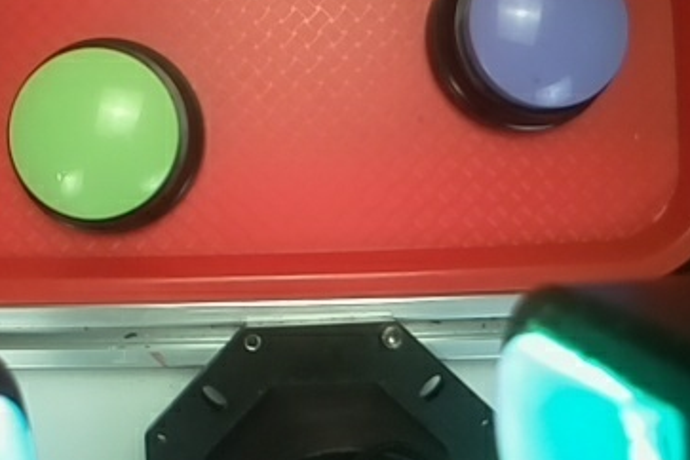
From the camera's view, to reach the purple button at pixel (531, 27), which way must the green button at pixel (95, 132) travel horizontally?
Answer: right
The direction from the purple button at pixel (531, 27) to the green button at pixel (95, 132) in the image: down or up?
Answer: down
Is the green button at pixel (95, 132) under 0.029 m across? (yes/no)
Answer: No
